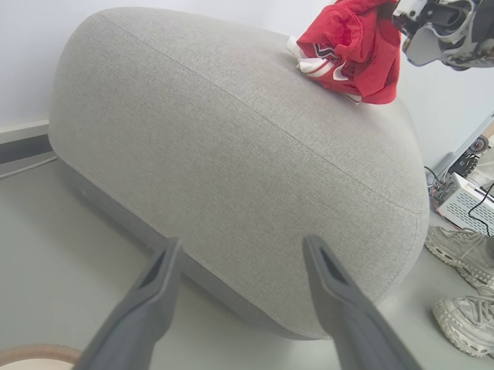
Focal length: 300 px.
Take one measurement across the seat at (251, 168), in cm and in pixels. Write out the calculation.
Actual size ≈ 53.4 cm
Edge pixels: (59, 61), (415, 261)
Size in the image = √((415 − 59)² + (261 − 61)²) = 408 px
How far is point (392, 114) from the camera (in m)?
0.510
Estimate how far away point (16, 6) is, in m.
0.422
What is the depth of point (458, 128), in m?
1.391
